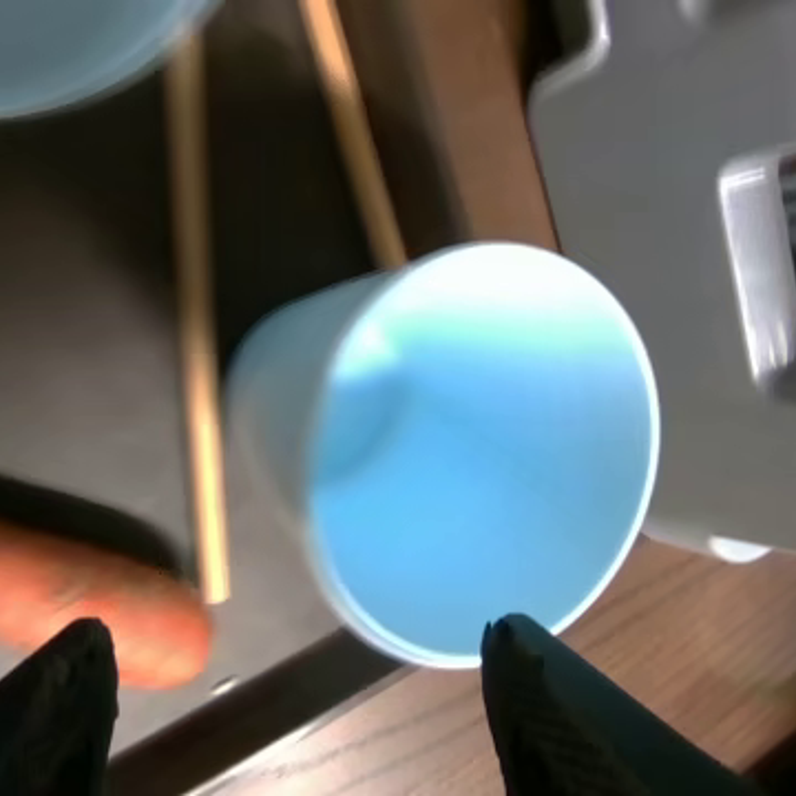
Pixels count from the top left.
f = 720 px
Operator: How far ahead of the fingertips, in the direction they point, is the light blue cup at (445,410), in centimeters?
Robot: 9.4 cm.
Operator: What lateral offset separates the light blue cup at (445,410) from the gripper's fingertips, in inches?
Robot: 1.5 in to the right.
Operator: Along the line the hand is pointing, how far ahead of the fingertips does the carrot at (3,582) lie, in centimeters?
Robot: 5.2 cm.
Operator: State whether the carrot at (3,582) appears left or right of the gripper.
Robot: Left.
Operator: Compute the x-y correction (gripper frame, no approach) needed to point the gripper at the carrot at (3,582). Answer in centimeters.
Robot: 6.5 cm to the left; 3.3 cm down.
